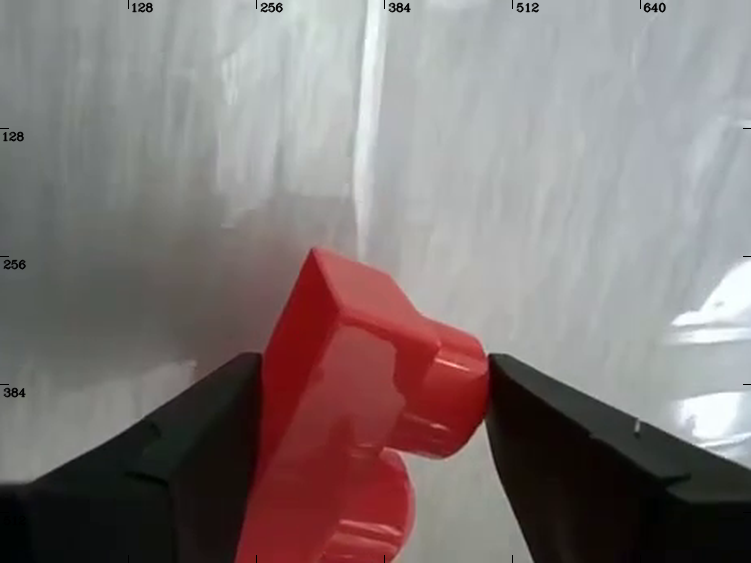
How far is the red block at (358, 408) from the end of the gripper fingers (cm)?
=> About 2.1 cm from the red block at (358, 408).
